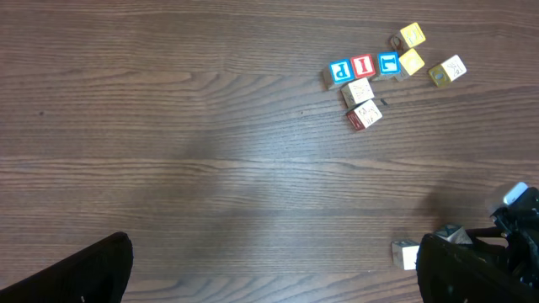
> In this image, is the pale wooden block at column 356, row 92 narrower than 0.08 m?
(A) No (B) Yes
B
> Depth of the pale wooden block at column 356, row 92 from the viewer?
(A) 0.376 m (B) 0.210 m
A
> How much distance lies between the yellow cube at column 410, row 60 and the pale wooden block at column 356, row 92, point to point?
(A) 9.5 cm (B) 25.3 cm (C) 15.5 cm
A
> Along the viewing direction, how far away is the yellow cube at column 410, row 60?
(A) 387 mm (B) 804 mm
A
